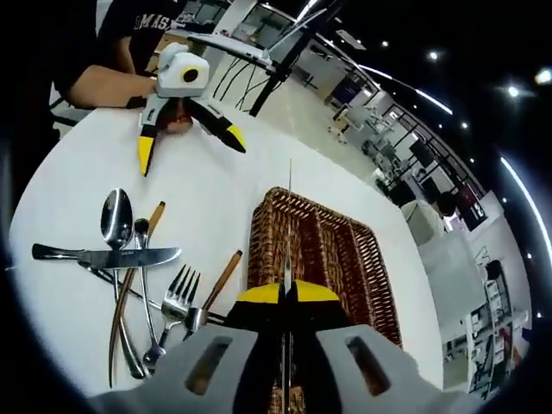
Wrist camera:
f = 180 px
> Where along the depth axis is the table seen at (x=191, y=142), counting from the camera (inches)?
From the viewpoint of this photo, the table seen at (x=191, y=142) is 11.2 inches away.
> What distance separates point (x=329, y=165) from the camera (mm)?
Point (x=329, y=165) sits 560 millimetres from the camera.
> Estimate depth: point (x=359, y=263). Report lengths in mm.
The camera sees point (x=359, y=263) at a depth of 271 millimetres.
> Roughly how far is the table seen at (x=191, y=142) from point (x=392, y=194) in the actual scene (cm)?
The estimated distance from point (x=392, y=194) to the table seen at (x=191, y=142) is 417.7 centimetres.
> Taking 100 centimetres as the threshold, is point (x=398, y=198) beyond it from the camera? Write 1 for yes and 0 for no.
1
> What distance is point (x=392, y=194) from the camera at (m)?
Point (x=392, y=194) lies at roughly 3.572 metres from the camera.
